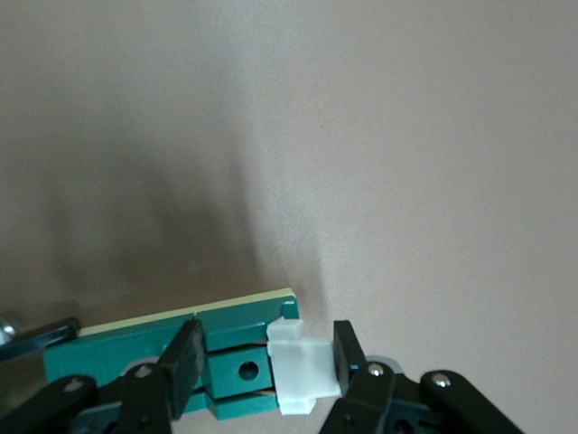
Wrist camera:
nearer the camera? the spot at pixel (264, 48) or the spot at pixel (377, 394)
The spot at pixel (377, 394) is in front.
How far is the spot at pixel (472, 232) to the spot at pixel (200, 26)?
Roughly 202 millimeters.
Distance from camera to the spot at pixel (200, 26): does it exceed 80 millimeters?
yes
